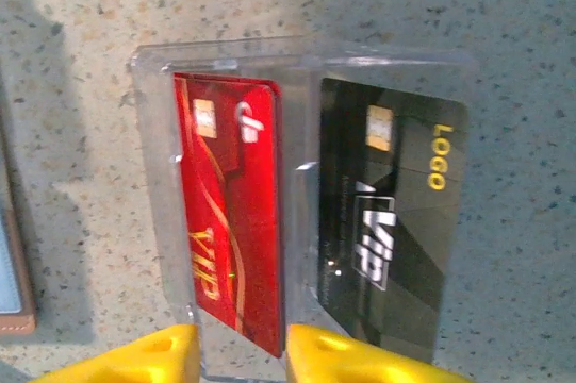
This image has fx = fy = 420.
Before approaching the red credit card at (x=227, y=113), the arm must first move 4 mm left and 41 mm up.
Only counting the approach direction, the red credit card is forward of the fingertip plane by 43 mm.
